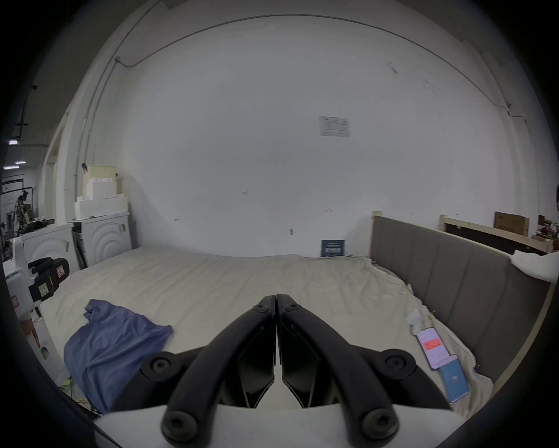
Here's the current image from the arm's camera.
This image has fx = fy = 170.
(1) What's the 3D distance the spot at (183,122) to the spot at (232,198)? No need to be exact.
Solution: around 86 centimeters
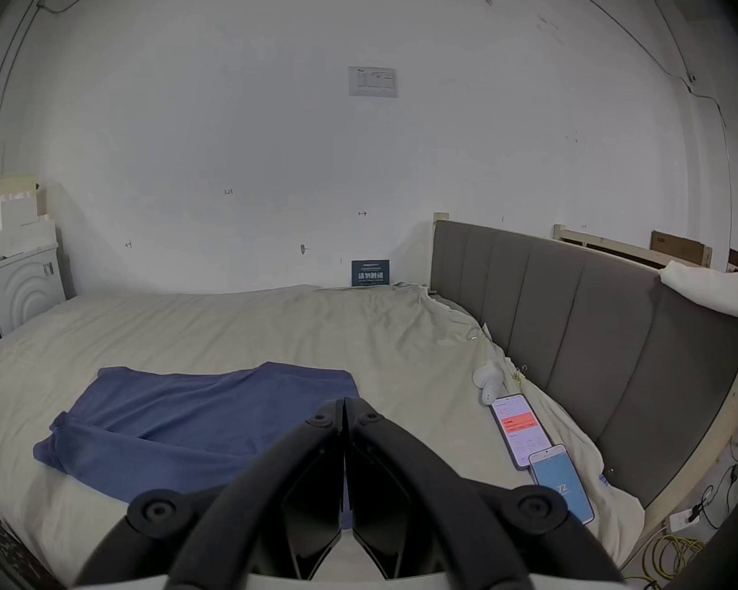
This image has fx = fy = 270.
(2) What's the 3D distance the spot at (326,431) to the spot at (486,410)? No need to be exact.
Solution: around 47 centimeters
